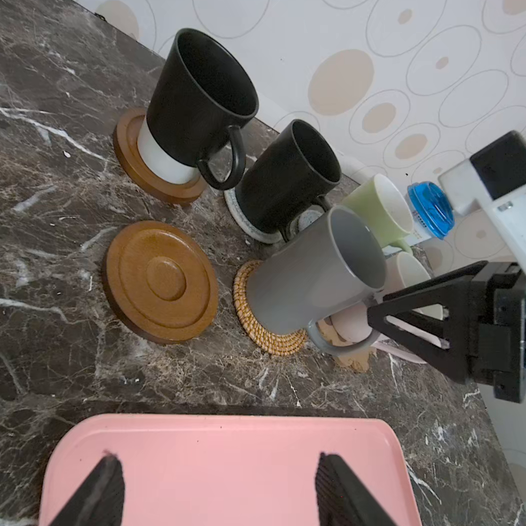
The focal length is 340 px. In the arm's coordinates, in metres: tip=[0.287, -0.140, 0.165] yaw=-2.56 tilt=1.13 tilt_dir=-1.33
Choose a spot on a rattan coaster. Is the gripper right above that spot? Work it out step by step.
Rattan coaster: pixel (254, 324)
Going straight down, the gripper lands at: (65, 497)
Offset right in the picture ≈ 0.154 m
Offset up in the picture ≈ 0.144 m
Picture right, in the arm's axes = (cos(yaw), sin(yaw)) = (cos(-2.56), sin(-2.56)) = (-0.836, -0.549)
Picture up, in the arm's axes = (-sin(yaw), cos(yaw)) = (0.549, -0.836)
Move = offset right × picture right + offset up × picture up = 0.154 × (-0.836, -0.549) + 0.144 × (0.549, -0.836) = (-0.050, -0.205) m
Target = tip + move = (0.287, -0.140) + (-0.050, -0.205) = (0.237, -0.345) m
Distance to move = √((-0.050)² + (-0.205)²) = 0.211 m
Lined up (within 0.02 m)? 0.211 ≥ 0.02, so no
